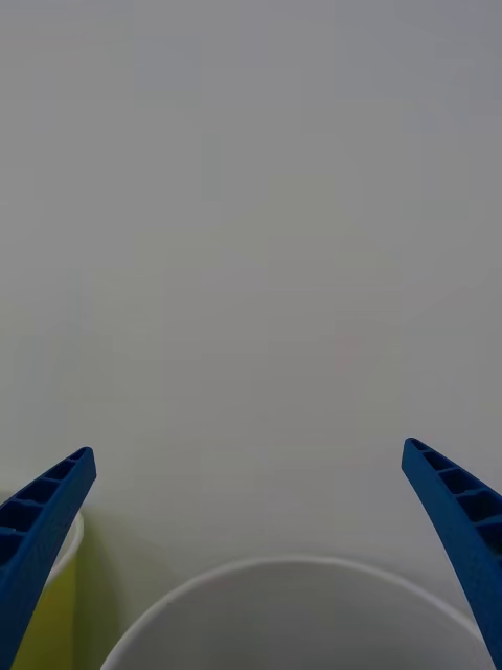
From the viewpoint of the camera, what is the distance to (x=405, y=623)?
25.5cm

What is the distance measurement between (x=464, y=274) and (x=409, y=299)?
3.5 cm

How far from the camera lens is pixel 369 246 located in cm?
26.8

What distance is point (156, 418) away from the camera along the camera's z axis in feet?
1.054

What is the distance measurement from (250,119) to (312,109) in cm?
4.5

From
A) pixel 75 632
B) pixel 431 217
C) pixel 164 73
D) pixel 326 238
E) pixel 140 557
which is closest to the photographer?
pixel 431 217

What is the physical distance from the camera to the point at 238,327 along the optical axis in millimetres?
299

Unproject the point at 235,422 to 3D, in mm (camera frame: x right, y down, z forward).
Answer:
(-10, 63, 297)

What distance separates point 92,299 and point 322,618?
11.46 inches

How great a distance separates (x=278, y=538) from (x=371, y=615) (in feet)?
0.244

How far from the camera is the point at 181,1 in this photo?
0.311 metres

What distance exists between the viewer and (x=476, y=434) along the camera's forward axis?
25.1 centimetres

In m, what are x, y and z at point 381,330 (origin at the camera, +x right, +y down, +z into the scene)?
(0.085, -0.004, 0.266)

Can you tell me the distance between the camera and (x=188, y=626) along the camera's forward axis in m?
0.251

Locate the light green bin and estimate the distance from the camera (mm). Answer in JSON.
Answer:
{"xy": [48, 619], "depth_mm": 287}

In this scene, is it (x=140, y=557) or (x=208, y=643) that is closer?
(x=208, y=643)

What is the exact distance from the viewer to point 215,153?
30.3 centimetres

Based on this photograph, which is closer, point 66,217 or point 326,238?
point 326,238
